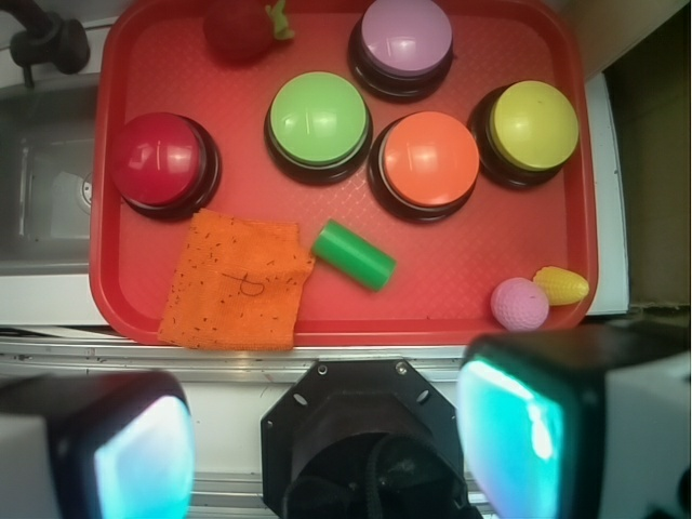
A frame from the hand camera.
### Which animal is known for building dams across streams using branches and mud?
The beaver is known for building dams across streams.

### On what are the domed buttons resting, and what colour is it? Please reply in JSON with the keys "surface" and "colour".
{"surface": "tray", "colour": "red"}

### please estimate depth for the surface at [503, 130]
Give it in inches.
10.2 inches

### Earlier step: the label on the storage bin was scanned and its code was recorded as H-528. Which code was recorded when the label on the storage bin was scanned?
The recorded code was H-528.

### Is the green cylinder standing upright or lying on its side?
The green cylinder is lying on its side.

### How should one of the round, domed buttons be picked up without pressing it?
It should be gripped by the sides of its dark base, without pushing down on the domed top.

